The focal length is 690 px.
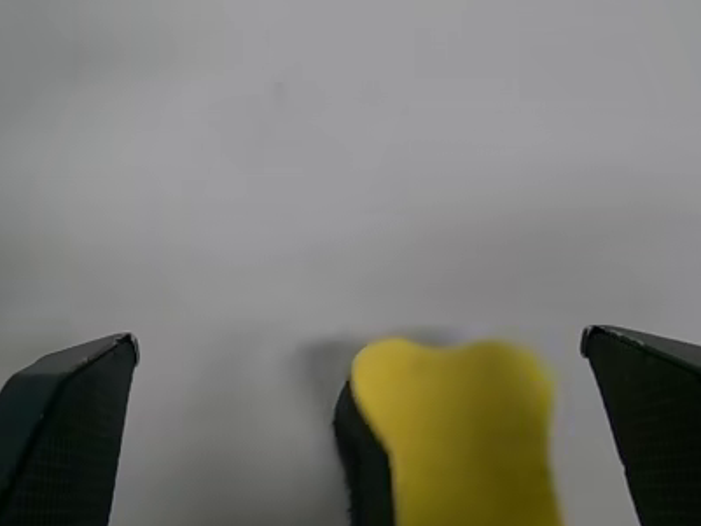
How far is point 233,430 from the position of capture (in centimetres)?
12.7

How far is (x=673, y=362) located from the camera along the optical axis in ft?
0.277

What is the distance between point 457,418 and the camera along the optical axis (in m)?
0.120

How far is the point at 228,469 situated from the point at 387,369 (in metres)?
0.034

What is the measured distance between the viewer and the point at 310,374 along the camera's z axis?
138 millimetres

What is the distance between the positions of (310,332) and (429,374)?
0.098 ft

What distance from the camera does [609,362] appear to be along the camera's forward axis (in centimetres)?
10.1

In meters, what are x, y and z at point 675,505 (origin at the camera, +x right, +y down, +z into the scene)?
(0.038, 0.028, 0.082)

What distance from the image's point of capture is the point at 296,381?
0.446 feet

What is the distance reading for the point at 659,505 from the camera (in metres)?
0.086

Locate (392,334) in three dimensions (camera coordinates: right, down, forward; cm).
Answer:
(0.9, 1.5, 14.6)

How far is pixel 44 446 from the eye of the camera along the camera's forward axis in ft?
0.217
